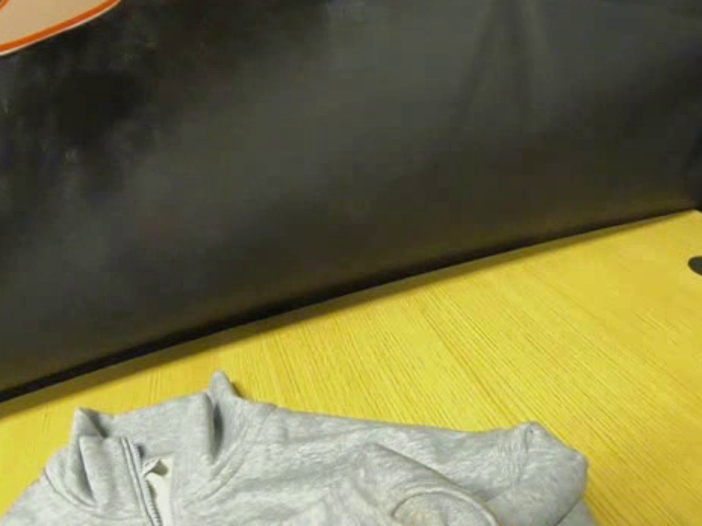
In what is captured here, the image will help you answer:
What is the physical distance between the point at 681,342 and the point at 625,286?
99 millimetres

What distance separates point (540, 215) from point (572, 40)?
208 mm

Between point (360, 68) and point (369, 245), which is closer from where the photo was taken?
point (360, 68)

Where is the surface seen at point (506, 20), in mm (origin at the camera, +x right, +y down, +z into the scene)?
(113, -241, 353)

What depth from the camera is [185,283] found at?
1.273 feet

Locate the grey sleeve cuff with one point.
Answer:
(456, 525)

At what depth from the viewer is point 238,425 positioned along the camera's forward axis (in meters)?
0.299

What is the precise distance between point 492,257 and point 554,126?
166mm

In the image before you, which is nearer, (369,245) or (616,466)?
(616,466)

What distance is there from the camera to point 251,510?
0.232m

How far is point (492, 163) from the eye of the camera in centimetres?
41.9

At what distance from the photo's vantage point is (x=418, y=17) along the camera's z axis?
33.9 centimetres

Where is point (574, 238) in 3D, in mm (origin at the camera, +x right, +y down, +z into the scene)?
(248, -38, 506)

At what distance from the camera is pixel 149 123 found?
333mm

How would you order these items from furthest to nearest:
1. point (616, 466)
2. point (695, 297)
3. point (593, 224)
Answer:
point (593, 224), point (695, 297), point (616, 466)

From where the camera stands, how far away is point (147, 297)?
380 millimetres

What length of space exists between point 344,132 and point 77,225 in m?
0.223

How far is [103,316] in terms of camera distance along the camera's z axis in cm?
37.2
